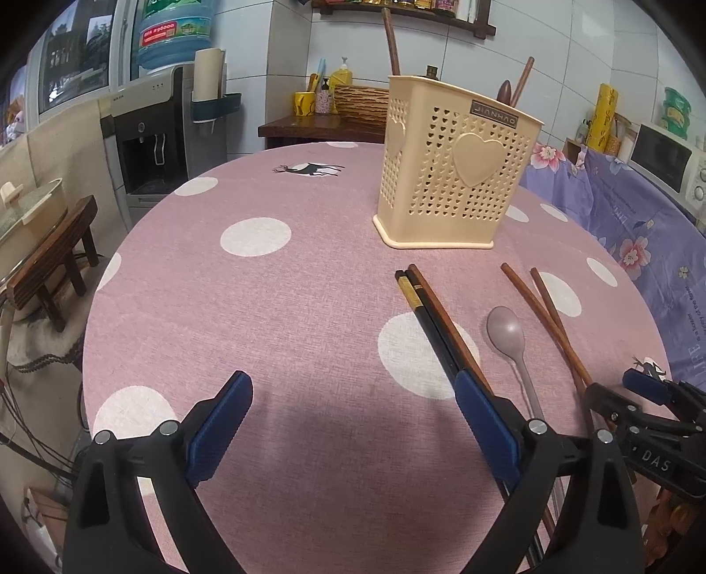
<question>Please determine how far apart the point at <532, 226> and the point at <188, 284> are. Give it in centimetres.</question>
<answer>45 centimetres</answer>
<question>How far apart, point to point, are the point at <303, 96> and the point at <443, 222>? Give it in centimetres.</question>
<answer>98 centimetres</answer>
<question>camera to the point at <475, 220> distance pls
Give it in centimetres.</question>
<answer>24 centimetres</answer>
<question>What is the distance between the camera and the point at <188, 284>? Give it in centimetres.</question>
<answer>19 centimetres</answer>
<question>The point at <245, 235> from the point at <475, 220>, distance? Give it in centimetres.</question>
<answer>23 centimetres</answer>
